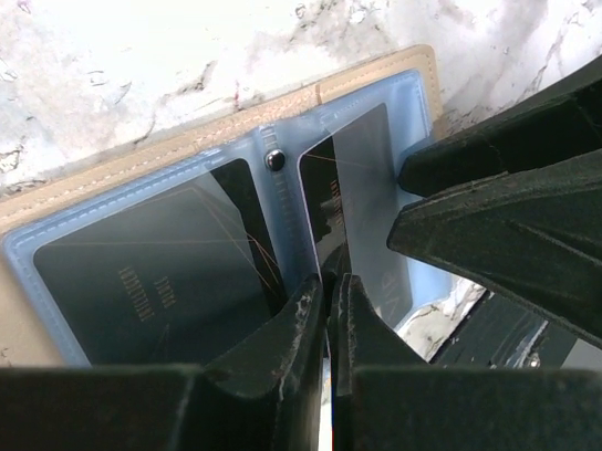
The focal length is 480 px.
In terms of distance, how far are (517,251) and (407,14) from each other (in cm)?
9.2

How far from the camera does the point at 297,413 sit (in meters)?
0.065

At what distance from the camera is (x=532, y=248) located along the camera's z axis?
13.0 centimetres

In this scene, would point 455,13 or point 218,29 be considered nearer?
point 218,29

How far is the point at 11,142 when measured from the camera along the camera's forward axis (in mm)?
106

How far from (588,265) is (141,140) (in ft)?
0.412

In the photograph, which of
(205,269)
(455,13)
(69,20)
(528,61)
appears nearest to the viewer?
(69,20)

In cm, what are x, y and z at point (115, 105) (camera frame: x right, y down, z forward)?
(-4.2, -2.8, 11.6)

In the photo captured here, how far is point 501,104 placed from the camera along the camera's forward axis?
8.39 inches

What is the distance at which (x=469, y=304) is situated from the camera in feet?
0.756

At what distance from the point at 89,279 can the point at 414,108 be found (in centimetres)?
11.9

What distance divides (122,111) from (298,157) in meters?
0.048

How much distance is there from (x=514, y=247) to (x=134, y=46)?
112mm

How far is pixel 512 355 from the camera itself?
0.895ft

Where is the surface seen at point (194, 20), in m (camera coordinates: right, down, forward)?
(-0.026, -0.051, 0.122)

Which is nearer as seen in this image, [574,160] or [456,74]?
[574,160]

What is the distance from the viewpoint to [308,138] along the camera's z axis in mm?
144

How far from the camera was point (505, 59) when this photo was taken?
0.681 feet

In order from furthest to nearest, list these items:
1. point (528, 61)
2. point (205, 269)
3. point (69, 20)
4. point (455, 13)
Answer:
point (528, 61), point (455, 13), point (205, 269), point (69, 20)

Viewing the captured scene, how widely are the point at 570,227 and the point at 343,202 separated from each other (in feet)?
0.223

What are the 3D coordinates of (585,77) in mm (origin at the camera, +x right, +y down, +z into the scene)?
(89, -46, 139)

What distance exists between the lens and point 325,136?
5.79 inches
